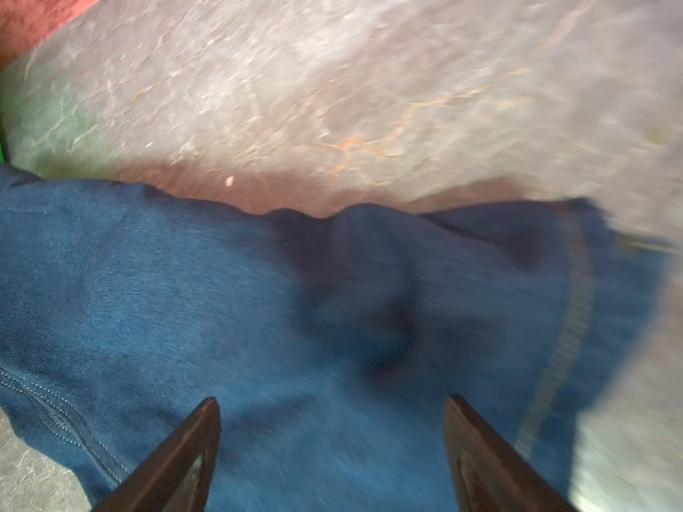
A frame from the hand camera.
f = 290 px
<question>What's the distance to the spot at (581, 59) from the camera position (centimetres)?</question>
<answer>approx. 17.3 centimetres</answer>
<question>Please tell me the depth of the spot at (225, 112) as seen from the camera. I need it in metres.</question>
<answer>approx. 0.233 metres</answer>
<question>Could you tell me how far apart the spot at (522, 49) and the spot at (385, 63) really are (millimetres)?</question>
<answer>approx. 85 millimetres</answer>
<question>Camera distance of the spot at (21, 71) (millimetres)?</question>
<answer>approx. 324 millimetres</answer>
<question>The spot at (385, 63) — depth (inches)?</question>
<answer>approx. 8.0 inches</answer>
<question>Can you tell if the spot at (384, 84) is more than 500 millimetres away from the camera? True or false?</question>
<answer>false</answer>
